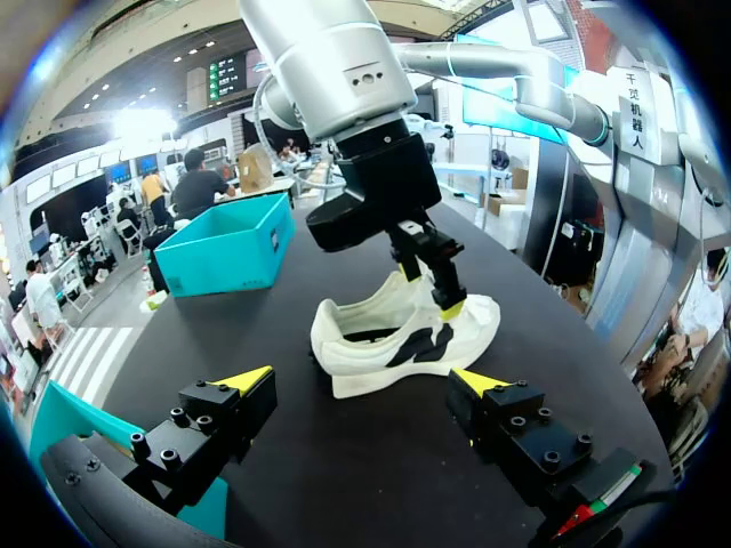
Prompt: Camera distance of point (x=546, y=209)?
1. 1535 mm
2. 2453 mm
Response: 1

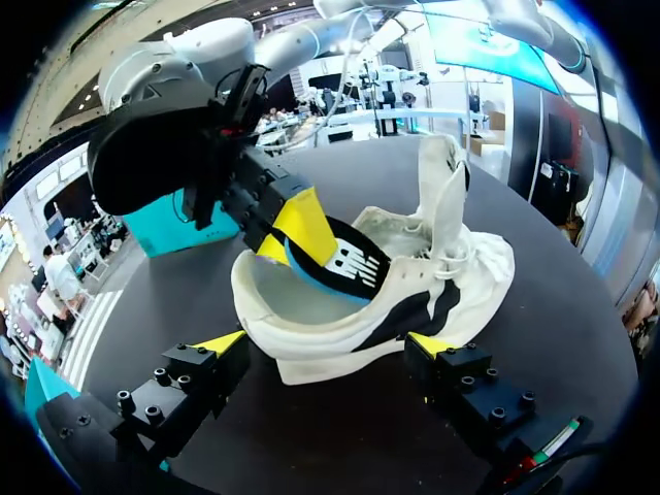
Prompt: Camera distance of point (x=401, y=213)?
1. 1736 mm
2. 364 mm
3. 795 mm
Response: 2

